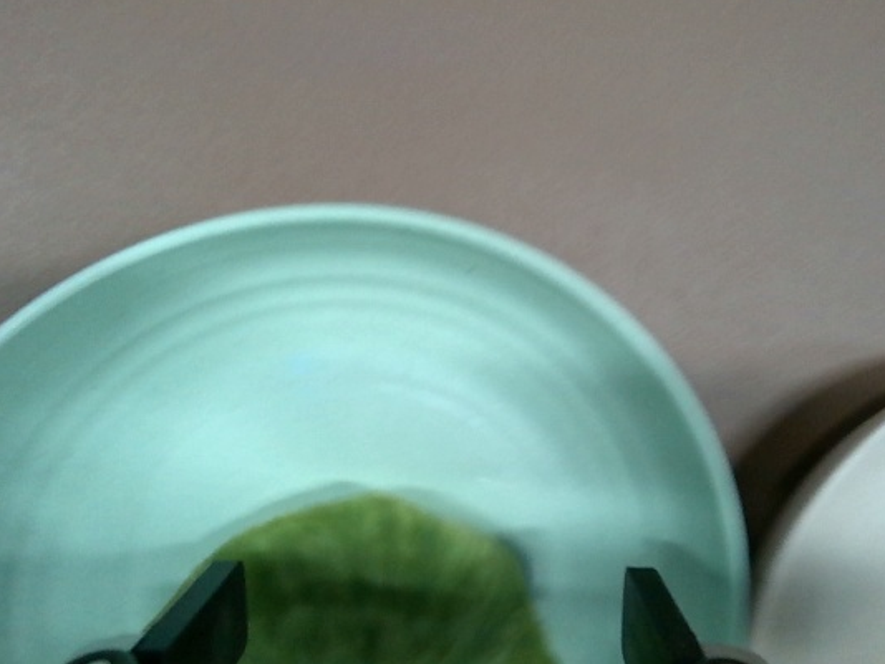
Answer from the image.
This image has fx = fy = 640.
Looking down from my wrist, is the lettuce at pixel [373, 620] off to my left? yes
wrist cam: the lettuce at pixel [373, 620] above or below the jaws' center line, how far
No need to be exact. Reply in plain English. The up/down offset of the lettuce at pixel [373, 620] from the tool axis, in the gripper's frame, is 4 mm down.
